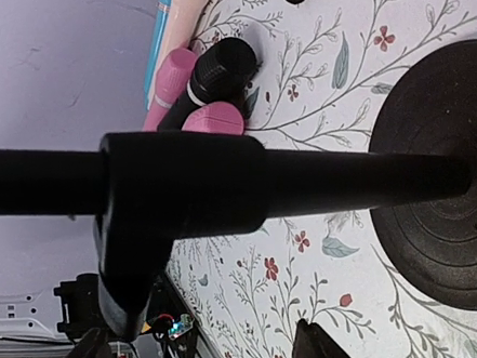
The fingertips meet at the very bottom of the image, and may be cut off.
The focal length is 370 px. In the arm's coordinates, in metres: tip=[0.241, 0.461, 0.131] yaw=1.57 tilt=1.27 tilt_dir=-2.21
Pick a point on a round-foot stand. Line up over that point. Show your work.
Round-foot stand: pixel (467, 103)
Spot straight below the gripper: (431, 285)
Offset right in the picture ≈ 0.026 m
Offset up in the picture ≈ 0.073 m
Picture right, in the arm's axes = (cos(yaw), sin(yaw)) = (cos(1.57), sin(1.57)) = (0.001, 1.000)
Picture up, in the arm's axes = (-sin(yaw), cos(yaw)) = (-1.000, 0.001)
Move = offset right × picture right + offset up × picture up = 0.026 × (0.001, 1.000) + 0.073 × (-1.000, 0.001) = (-0.073, 0.026) m
New position = tip + move = (0.241, 0.461) + (-0.073, 0.026) = (0.168, 0.487) m
Distance to move = √((-0.073)² + 0.026²) = 0.077 m
Lined up before the move (within 0.02 m)? 0.077 ≥ 0.02, so no
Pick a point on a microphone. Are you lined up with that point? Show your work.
Microphone: pixel (226, 66)
Spot straight below the gripper: (431, 285)
Offset right in the picture ≈ -0.143 m
Offset up in the picture ≈ 0.149 m
Picture right, in the arm's axes = (cos(yaw), sin(yaw)) = (cos(1.57), sin(1.57)) = (0.001, 1.000)
Picture up, in the arm's axes = (-sin(yaw), cos(yaw)) = (-1.000, 0.001)
Move = offset right × picture right + offset up × picture up = -0.143 × (0.001, 1.000) + 0.149 × (-1.000, 0.001) = (-0.149, -0.143) m
New position = tip + move = (0.241, 0.461) + (-0.149, -0.143) = (0.092, 0.318) m
Distance to move = √((-0.149)² + (-0.143)²) = 0.207 m
Lined up (within 0.02 m)? 0.207 ≥ 0.02, so no
